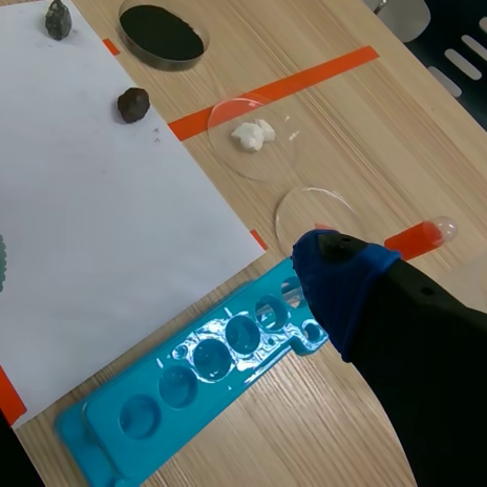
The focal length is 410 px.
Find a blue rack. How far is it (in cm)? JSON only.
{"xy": [204, 373], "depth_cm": 20.4}
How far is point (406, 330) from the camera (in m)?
0.081
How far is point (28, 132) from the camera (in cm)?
30.8
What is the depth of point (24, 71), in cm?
32.9
